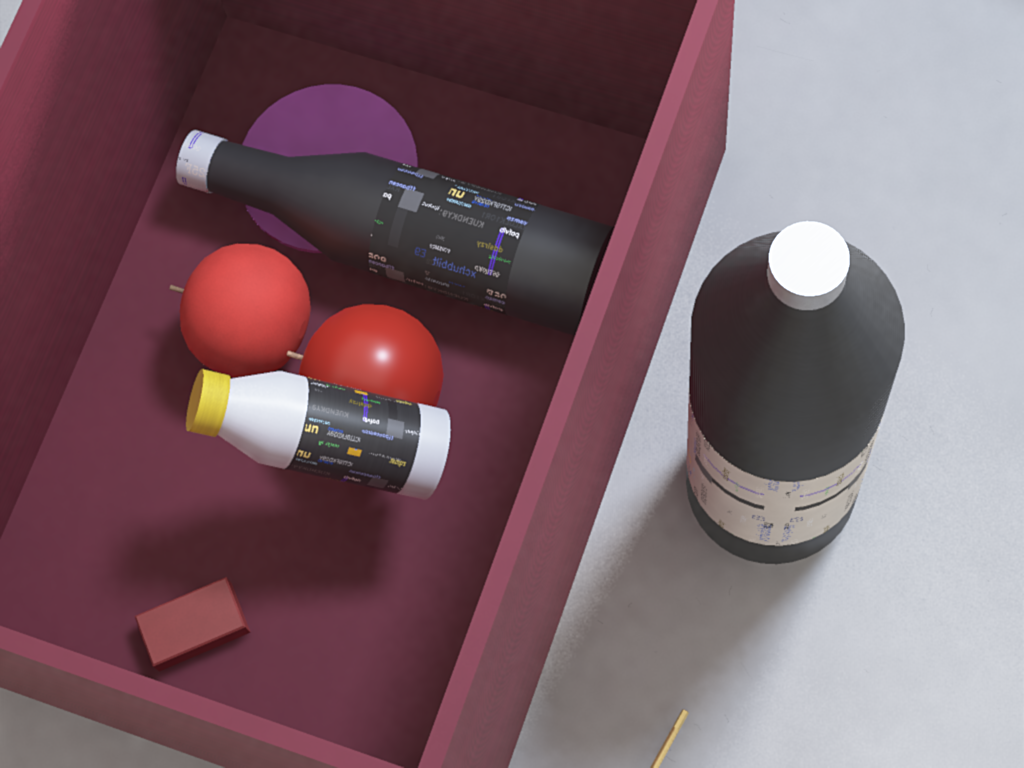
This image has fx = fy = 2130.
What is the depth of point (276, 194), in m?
1.116
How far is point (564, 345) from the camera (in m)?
1.129
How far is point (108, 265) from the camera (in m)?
1.146
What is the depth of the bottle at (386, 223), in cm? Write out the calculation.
Physical span ≈ 5.9 cm
Opposite edges: (371, 272), (405, 164)
Apparent span = √((405 − 371)² + (272 − 164)²) = 113 px
Distance from the camera = focal length × physical span ÷ apparent span = 2130 × 5.9 ÷ 113 = 111.2 cm
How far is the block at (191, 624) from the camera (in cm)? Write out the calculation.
Physical span ≈ 5.2 cm
Opposite edges: (145, 644), (239, 604)
Apparent span = √((239 − 145)² + (644 − 604)²) = 102 px
Distance from the camera = focal length × physical span ÷ apparent span = 2130 × 5.2 ÷ 102 = 108.6 cm
